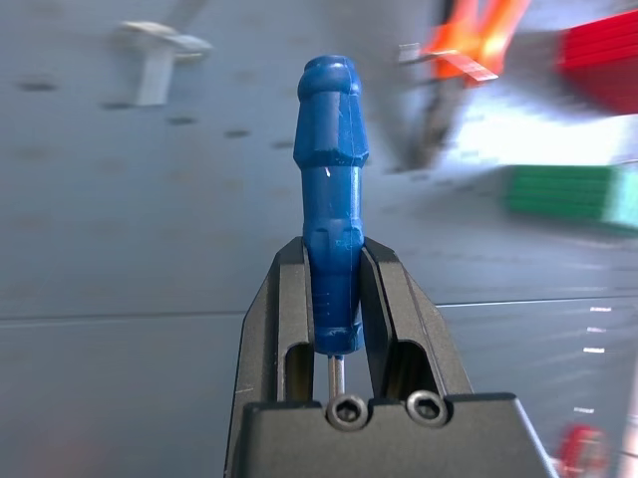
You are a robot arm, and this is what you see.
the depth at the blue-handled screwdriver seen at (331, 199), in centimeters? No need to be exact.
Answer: 12
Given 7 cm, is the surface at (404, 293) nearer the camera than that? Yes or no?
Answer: No.
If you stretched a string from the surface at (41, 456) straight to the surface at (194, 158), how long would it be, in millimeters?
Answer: 131
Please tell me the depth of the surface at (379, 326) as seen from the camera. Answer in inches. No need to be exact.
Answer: 4
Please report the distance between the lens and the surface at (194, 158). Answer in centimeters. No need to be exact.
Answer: 16
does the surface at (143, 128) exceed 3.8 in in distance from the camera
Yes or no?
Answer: Yes.
